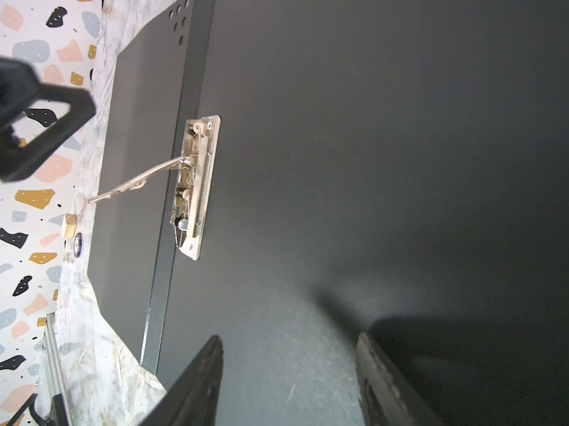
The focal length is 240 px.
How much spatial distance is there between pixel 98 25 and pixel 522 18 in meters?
0.685

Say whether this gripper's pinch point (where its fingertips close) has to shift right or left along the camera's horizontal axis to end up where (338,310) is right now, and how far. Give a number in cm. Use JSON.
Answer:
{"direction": "right", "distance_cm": 2.2}

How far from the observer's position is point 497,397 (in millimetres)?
70

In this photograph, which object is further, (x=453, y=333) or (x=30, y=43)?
(x=30, y=43)

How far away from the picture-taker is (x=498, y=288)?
7.1 cm

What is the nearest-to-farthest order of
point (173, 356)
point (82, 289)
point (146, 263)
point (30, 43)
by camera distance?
point (173, 356), point (146, 263), point (82, 289), point (30, 43)

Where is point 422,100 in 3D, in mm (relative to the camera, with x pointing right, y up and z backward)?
(52, 40, -88)

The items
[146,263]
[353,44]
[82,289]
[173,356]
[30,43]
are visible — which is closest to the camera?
[353,44]

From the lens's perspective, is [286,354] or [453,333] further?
[286,354]

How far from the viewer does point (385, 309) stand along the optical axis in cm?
9.2

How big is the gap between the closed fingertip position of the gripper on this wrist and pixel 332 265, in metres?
0.036

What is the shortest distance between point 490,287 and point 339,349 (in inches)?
2.37

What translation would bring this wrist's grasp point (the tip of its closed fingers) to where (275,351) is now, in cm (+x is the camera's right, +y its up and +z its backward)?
(-0.6, -1.8, -3.0)

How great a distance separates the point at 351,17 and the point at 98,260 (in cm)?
38.2

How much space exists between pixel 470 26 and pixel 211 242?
16.4 centimetres

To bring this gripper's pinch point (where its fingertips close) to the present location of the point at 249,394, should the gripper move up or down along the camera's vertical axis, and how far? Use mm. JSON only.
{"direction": "down", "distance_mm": 45}

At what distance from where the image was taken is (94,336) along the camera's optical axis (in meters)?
0.326

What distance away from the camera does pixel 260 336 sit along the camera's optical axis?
0.434ft

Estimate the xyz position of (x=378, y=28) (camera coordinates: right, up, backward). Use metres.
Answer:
(0.041, 0.075, -0.101)

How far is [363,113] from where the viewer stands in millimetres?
103

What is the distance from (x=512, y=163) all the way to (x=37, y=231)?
731 millimetres

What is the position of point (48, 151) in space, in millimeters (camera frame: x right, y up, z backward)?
(-163, 40, -169)

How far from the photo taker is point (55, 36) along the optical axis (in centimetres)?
45.5

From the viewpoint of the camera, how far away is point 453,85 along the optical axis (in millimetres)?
82

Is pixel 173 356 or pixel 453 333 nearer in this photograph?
pixel 453 333

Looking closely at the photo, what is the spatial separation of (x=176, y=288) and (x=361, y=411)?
0.502 feet

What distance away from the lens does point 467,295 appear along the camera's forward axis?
0.250 ft
